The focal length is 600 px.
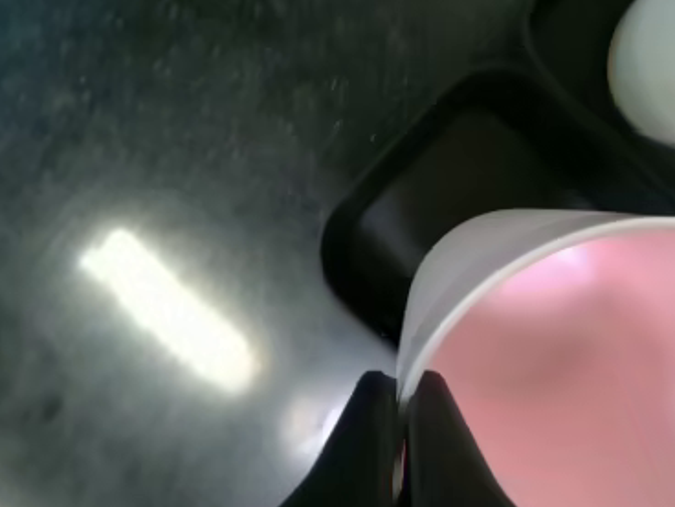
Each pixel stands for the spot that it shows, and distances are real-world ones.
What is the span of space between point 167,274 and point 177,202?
2.6 centimetres

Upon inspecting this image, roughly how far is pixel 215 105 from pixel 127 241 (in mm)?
58

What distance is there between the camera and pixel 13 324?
222 mm

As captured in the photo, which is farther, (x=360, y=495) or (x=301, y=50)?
(x=301, y=50)

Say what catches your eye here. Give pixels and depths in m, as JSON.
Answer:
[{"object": "pink cup", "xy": [657, 392], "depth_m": 0.133}]

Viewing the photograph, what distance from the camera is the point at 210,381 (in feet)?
0.732

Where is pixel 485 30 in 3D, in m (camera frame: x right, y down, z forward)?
(0.054, -0.081, 0.210)

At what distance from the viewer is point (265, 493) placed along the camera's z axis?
22.7 centimetres

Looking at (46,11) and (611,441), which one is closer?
(611,441)

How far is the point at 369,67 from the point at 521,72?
55 millimetres

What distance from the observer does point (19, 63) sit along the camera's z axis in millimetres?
214

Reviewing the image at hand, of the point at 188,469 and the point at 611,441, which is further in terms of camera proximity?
the point at 188,469

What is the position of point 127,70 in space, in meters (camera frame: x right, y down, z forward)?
(-0.075, -0.065, 0.214)

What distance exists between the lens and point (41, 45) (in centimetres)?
21.3

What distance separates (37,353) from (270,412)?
8.7cm

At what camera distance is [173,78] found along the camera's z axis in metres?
0.214

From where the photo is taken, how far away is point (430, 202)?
0.216 metres

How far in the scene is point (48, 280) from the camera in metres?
0.221
